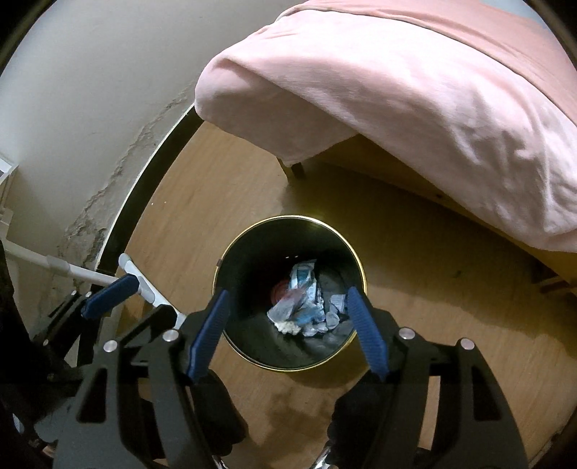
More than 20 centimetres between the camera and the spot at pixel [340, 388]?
Yes.

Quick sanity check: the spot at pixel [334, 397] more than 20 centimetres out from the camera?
Yes.

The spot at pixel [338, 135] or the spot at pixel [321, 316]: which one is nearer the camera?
The spot at pixel [338, 135].

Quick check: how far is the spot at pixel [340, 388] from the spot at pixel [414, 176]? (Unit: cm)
50.9 centimetres.

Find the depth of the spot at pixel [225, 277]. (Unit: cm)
36.5 centimetres.

